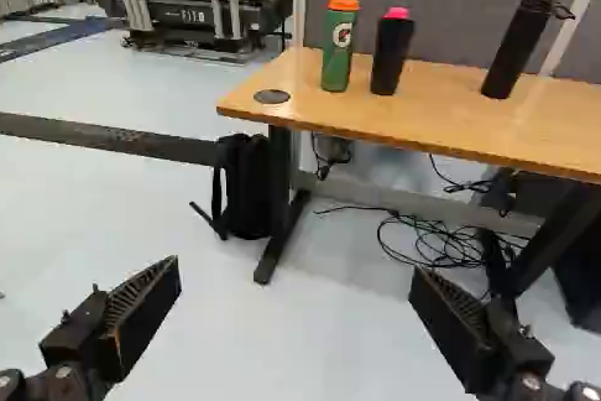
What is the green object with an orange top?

It is a drink bottle.

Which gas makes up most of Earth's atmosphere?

Nitrogen makes up most of Earth's atmosphere.

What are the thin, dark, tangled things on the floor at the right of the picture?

They are black cables.

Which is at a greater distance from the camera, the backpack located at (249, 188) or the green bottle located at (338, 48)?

the backpack

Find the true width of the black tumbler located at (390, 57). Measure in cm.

7.7 cm

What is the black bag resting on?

The pale floor

